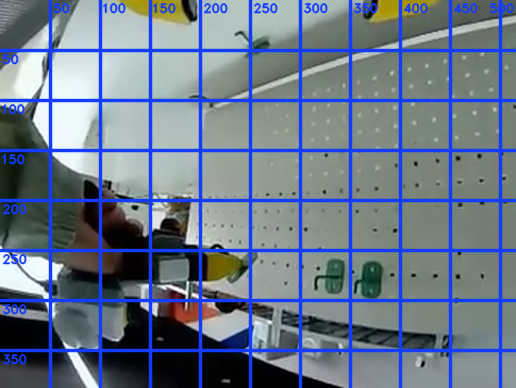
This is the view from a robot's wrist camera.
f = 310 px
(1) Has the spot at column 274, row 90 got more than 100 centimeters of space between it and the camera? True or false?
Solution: false
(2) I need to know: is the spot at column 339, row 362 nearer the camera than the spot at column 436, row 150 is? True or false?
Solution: false
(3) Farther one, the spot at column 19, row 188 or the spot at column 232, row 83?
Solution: the spot at column 232, row 83
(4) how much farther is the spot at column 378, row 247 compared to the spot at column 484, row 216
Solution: 8.3 centimeters
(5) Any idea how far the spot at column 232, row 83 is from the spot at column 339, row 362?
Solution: 316.1 centimeters
